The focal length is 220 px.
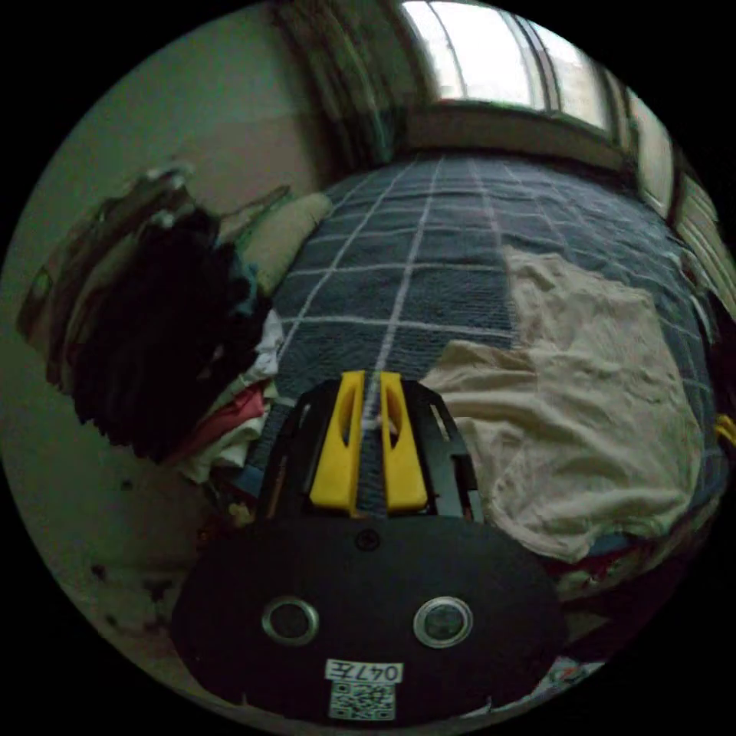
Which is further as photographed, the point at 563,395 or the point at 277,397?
the point at 277,397

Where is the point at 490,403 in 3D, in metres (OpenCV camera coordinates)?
(0.171, 0.041, 0.284)

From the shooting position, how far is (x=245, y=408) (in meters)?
0.354

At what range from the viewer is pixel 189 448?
342mm

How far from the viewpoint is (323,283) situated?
563mm

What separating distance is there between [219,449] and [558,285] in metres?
0.803

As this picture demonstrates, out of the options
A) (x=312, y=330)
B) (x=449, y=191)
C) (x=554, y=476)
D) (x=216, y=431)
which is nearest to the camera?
(x=554, y=476)

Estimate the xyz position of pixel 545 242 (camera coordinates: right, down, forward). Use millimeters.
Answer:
(517, -393, 445)

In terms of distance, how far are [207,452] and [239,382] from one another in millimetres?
173

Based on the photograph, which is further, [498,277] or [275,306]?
[275,306]

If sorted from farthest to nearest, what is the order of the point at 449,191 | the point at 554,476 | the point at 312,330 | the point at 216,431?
the point at 449,191
the point at 312,330
the point at 216,431
the point at 554,476

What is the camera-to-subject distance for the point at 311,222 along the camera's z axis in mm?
713

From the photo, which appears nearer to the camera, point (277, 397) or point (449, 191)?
point (277, 397)

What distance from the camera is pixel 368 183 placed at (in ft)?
3.432

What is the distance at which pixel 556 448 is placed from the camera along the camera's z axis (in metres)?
0.235

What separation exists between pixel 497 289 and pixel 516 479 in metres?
0.374

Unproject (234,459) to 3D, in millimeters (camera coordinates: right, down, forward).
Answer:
(-253, 156, 334)

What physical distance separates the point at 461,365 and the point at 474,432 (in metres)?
0.118

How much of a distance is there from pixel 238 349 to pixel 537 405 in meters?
0.501

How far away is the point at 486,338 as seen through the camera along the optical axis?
1.159 ft

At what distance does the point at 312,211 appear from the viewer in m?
0.710

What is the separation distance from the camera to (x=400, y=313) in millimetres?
434

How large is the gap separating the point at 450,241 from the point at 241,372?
612mm
